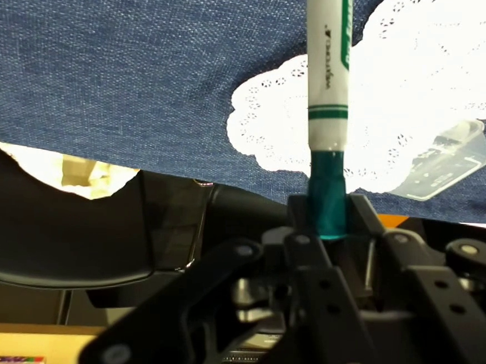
<question>What's the range from the camera to pixel (183, 4) (cm)?</question>
<answer>37</answer>
<question>Quick sanity check: pixel (427, 109) more than 21 cm out from the camera?</question>
<answer>Yes.</answer>
<question>How far does the camera sit from the doilies seen at (476, 48) (cm)?</question>
<answer>42</answer>
<question>Pixel (183, 4) and the doilies seen at (476, 48): distance (cm)?</question>
<answer>30</answer>
<question>Please determine how far apart pixel (123, 99) and pixel (110, 168) are. (Unit: cm)</question>
<answer>35</answer>
<question>Please tell me whether pixel (123, 99) or pixel (299, 188) is farther from the camera.</question>
<answer>pixel (299, 188)</answer>
